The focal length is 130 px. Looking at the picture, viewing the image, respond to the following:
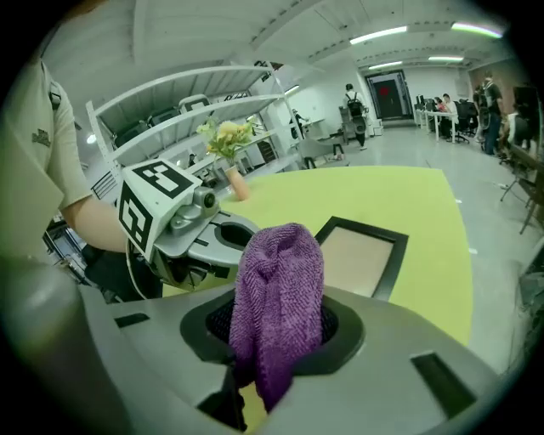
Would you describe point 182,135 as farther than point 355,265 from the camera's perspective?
Yes

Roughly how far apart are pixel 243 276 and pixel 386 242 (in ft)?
0.557

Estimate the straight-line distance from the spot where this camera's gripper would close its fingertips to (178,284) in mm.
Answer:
97

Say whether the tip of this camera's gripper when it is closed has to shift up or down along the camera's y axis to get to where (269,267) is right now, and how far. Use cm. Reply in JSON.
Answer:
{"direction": "up", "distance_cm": 2.6}

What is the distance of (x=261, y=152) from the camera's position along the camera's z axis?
400.5 centimetres

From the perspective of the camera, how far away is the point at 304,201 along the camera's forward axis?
30.8 cm

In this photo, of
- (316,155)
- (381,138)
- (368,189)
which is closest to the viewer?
(368,189)

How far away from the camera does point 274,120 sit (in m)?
1.743

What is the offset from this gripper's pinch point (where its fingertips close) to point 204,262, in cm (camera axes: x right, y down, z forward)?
(-6.0, -0.8, 0.6)

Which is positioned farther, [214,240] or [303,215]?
[303,215]

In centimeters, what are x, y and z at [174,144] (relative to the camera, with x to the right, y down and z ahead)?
(-112.3, -82.9, 112.8)

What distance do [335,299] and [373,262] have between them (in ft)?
0.318

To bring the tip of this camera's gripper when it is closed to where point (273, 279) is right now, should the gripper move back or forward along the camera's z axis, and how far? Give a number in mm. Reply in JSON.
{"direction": "back", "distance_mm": 40}

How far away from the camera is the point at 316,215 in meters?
0.249

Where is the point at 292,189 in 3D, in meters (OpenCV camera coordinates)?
(0.061, -0.088, 0.398)

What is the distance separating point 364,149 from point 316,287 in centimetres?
388.0

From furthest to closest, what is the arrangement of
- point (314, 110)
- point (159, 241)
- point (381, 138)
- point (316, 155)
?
point (314, 110), point (381, 138), point (316, 155), point (159, 241)

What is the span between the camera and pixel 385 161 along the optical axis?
1825 millimetres

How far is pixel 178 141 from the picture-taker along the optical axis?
1128 mm

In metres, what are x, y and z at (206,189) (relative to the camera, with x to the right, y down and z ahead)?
(-0.075, -0.030, 0.133)

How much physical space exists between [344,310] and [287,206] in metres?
0.270

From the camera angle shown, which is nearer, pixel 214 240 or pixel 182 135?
pixel 214 240

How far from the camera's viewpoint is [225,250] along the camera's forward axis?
0.115 m

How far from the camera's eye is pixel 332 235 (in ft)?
0.589

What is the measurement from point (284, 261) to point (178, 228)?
0.328ft

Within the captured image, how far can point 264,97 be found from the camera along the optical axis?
112.3cm

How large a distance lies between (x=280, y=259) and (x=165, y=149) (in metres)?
1.735
